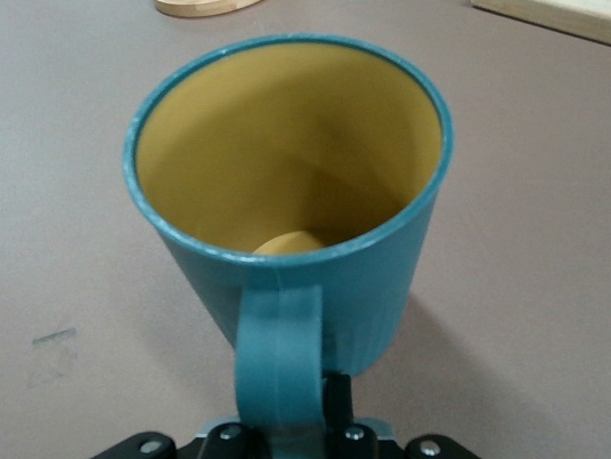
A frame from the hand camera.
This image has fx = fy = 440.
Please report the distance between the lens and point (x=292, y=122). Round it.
15 cm.
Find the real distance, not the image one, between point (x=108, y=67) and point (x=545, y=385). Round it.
38 cm.
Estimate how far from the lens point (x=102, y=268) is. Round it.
23 cm.
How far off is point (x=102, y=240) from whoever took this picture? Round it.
25 cm.
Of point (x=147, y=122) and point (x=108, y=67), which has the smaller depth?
Point (x=147, y=122).
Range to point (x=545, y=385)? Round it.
15 cm.
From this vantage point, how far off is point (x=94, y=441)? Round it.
17 cm.
